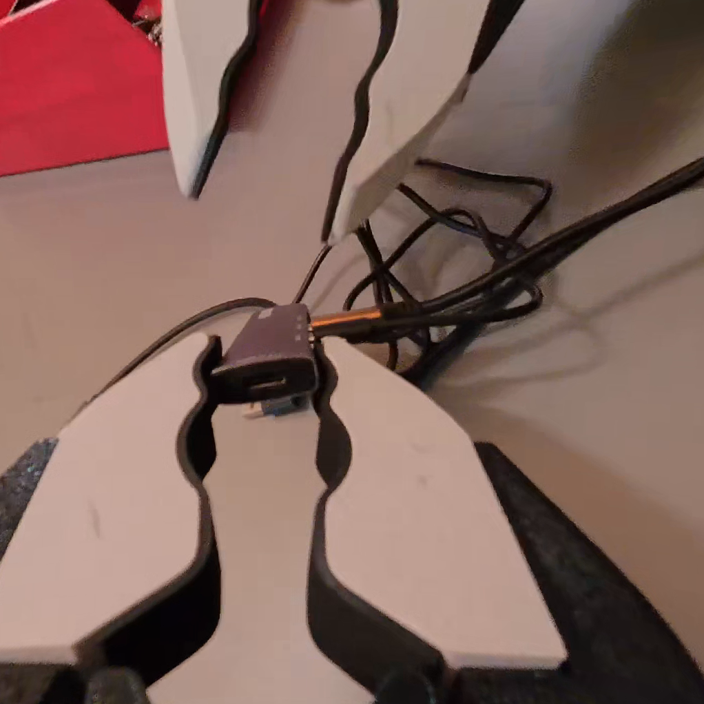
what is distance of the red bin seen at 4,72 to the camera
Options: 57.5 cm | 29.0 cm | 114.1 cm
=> 29.0 cm
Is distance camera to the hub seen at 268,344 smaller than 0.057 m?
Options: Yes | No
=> No
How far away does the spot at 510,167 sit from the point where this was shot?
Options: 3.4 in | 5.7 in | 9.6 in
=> 9.6 in
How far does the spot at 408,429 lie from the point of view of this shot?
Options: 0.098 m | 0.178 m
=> 0.098 m
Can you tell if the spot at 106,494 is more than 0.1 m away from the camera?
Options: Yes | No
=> No
